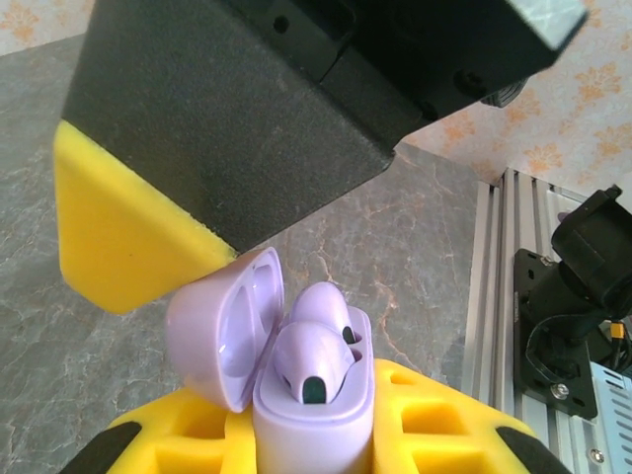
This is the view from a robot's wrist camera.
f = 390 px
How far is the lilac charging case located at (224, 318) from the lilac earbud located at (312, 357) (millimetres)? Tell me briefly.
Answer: About 15 millimetres apart.
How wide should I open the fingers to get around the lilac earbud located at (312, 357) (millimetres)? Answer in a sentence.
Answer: It's about 13 millimetres across.
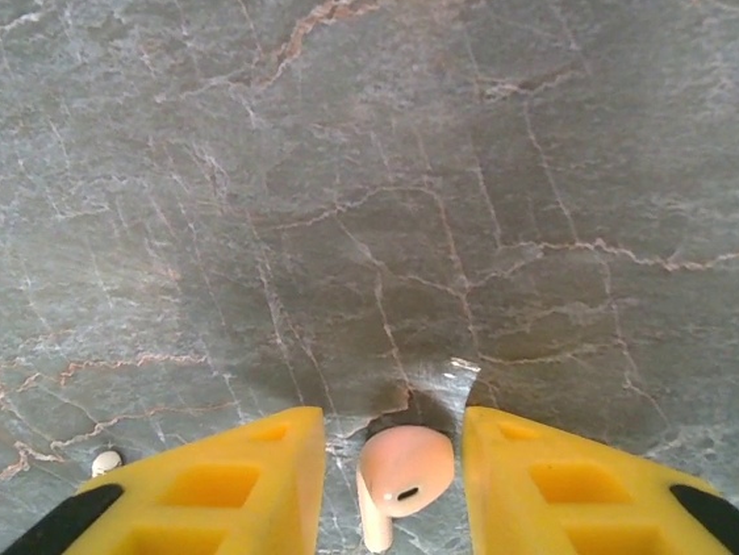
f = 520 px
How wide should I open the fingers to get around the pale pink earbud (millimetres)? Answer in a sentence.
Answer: It's about 14 millimetres across.
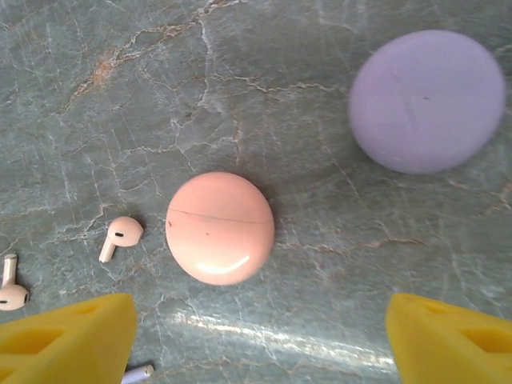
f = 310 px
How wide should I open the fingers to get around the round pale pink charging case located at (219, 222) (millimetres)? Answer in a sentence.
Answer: It's about 47 millimetres across.
